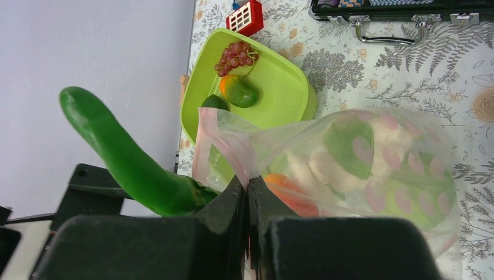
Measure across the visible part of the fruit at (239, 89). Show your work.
True span ≈ 6.2 cm
Opposite edges: (228, 101), (247, 81)
Apparent span = √((247 - 228)² + (101 - 81)²) = 28 px
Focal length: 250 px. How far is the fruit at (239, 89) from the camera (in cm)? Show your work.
Depth = focal length × true span / apparent span = 250 × 6.2 / 28 = 55.4 cm
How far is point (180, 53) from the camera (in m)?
0.884
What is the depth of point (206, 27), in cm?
75.6
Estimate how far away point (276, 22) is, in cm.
56.6
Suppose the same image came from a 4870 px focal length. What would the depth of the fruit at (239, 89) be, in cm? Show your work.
Depth = focal length × true span / apparent span = 4870 × 6.2 / 28 = 1078.4 cm
